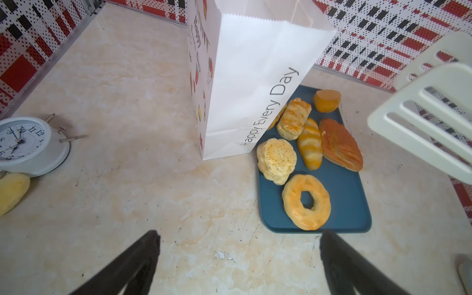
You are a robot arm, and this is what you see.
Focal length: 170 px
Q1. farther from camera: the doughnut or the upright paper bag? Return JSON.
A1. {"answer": "doughnut"}

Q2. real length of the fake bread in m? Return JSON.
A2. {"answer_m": 0.127}

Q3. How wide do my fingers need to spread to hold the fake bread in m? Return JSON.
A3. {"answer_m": 0.055}

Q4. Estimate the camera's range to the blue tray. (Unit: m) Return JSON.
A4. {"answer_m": 0.399}

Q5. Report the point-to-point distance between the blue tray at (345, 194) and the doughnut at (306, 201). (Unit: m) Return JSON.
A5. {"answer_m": 0.110}

